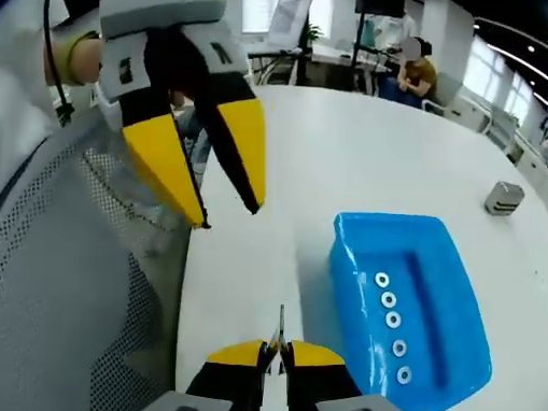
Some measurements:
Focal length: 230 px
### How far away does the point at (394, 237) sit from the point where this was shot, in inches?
The point at (394, 237) sits about 7.7 inches away.

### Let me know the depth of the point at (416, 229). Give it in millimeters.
Close to 190 millimeters.

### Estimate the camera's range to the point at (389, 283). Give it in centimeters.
I'd estimate 18.8 centimeters.

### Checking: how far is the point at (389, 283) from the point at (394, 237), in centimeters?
Somewhere around 4.5 centimeters.

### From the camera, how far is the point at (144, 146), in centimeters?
It's about 6.8 centimeters away.

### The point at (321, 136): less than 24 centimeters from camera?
No.

